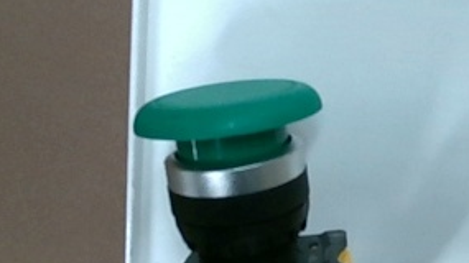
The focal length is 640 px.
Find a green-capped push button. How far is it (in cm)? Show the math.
Location: (226, 124)
Edge pixels: (143, 136), (314, 112)
Apparent size = sqrt((314 - 143)^2 + (136 - 112)^2) = 173 px
Real size ≈ 3.5 cm
Distance from the camera = focal length * real size / apparent size = 640 * 3.5 / 173 = 12.9 cm
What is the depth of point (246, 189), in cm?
12.3
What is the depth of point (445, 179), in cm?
23.5
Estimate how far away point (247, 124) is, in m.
0.121
